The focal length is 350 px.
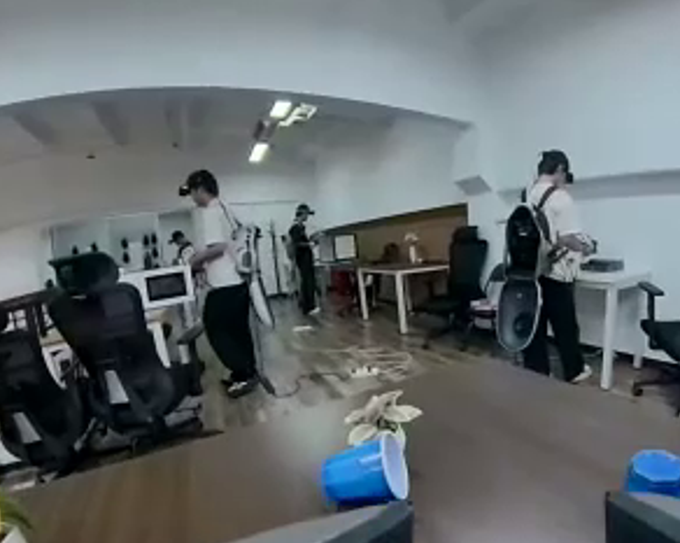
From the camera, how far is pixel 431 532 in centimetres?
27.2

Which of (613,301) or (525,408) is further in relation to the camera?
(613,301)

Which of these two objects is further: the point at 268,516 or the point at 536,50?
the point at 536,50

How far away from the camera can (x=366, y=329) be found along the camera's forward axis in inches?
166.65

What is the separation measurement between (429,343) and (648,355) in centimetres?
199.1

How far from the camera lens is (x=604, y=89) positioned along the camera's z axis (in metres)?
1.873

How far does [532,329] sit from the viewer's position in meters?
1.722

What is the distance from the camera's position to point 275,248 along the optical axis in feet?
19.411

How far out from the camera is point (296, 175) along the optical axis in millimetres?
6123

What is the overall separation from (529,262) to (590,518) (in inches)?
67.94

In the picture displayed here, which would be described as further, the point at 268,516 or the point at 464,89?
the point at 464,89

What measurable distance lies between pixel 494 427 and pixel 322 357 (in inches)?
119.86

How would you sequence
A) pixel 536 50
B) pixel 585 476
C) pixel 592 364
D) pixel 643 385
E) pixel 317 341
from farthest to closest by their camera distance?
1. pixel 317 341
2. pixel 536 50
3. pixel 592 364
4. pixel 643 385
5. pixel 585 476

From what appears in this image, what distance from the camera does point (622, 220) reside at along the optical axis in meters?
1.892

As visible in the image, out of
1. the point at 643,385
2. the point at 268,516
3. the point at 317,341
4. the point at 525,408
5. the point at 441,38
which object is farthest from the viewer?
the point at 317,341

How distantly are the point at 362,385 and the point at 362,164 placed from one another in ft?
11.404

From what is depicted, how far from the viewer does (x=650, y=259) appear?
1.710m

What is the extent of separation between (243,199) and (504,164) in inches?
159.19

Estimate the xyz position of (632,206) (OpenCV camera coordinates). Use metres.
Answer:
(1.898, -0.532, 1.815)

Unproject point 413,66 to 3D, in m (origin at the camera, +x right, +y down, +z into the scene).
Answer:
(0.481, -1.718, 2.790)

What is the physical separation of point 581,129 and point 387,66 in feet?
5.205

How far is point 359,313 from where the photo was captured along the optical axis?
5.113 m

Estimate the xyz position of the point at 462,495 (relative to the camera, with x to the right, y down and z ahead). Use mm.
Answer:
(110, 235, 310)
